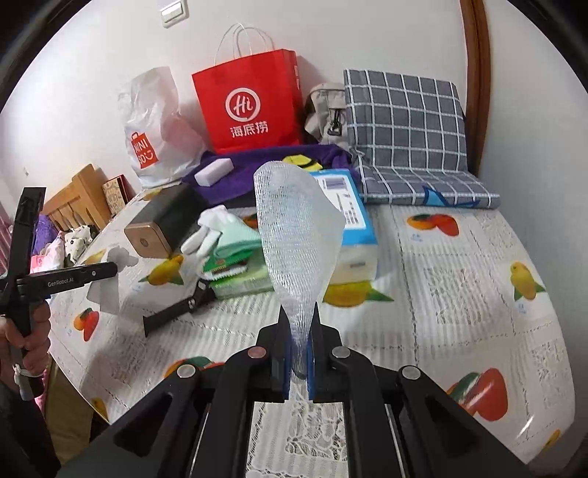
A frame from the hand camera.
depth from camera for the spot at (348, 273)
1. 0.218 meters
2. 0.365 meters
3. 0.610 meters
1
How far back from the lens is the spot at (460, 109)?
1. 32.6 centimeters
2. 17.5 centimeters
1
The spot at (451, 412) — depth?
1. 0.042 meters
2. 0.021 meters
1
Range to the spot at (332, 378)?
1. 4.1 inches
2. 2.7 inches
2
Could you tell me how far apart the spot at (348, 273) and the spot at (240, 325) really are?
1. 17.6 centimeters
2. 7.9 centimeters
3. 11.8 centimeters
3
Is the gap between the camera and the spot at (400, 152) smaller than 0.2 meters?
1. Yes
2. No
2
